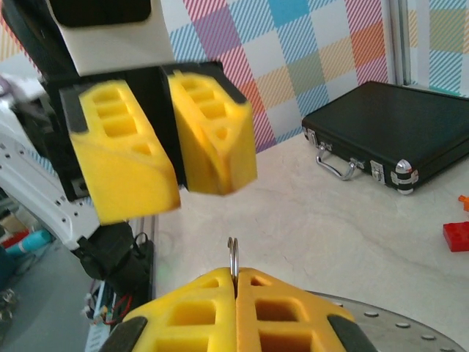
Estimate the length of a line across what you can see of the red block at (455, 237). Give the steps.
Actual size ≈ 3.6 cm
Endpoints: (455, 223), (455, 251)
Apparent size = 251 - 223 = 28 px
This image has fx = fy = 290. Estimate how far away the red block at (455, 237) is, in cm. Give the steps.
Depth = focal length × actual size / apparent size = 290 × 3.6 / 28 = 37.3 cm
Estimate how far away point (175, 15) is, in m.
0.614
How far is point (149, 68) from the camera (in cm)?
14.2
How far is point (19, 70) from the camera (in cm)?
61.6
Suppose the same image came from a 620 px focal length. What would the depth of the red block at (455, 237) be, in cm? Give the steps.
Depth = focal length × actual size / apparent size = 620 × 3.6 / 28 = 79.7 cm
